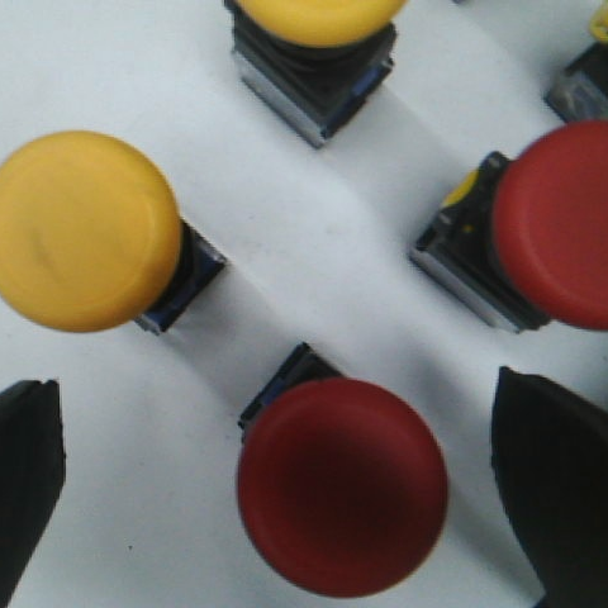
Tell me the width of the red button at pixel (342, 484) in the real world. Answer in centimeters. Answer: Around 4.0 cm, I'd say.
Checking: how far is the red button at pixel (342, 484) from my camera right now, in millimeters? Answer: 114 mm.
